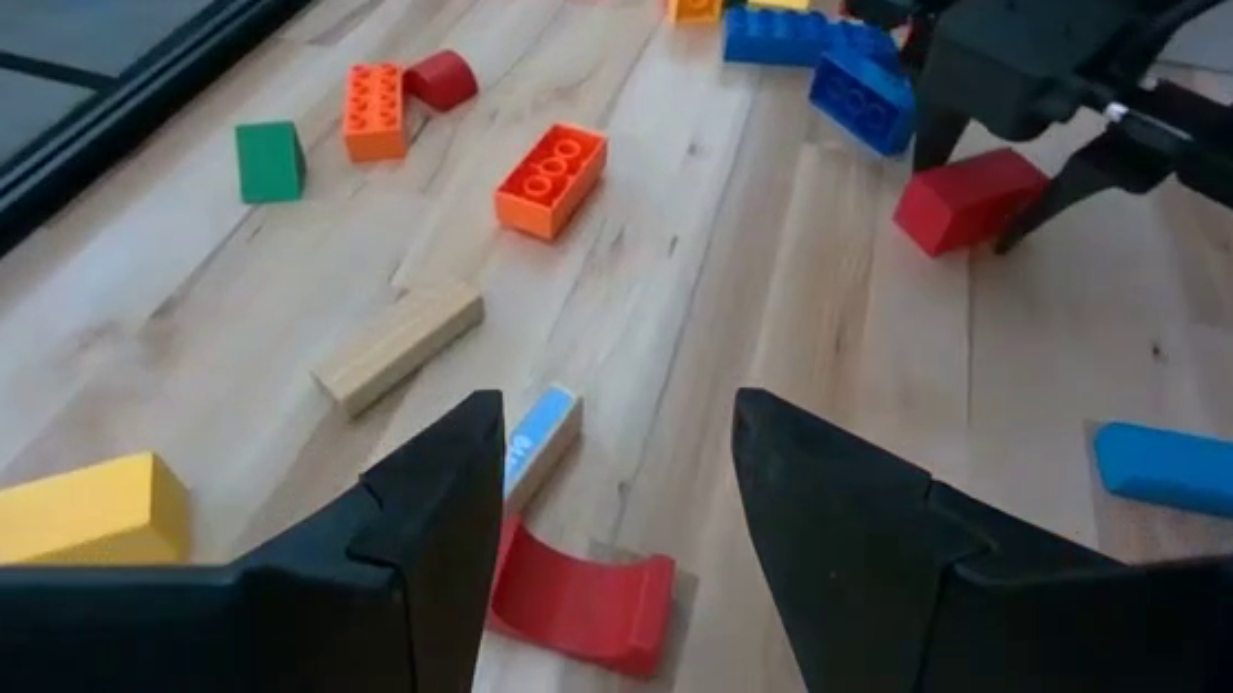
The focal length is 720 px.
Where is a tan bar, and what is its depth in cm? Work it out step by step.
Position in the image: (399, 346)
Endpoints: (328, 394), (471, 285)
Size in pixels = √((471 − 328)² + (394 − 285)²) = 180 px
Actual size ≈ 7.6 cm
Distance = focal length × actual size / size in pixels = 720 × 7.6 / 180 = 30.4 cm
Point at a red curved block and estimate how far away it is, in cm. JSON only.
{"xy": [578, 594], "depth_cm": 23.2}
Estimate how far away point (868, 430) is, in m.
0.285
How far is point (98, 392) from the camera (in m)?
0.300
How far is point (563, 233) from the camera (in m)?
0.360
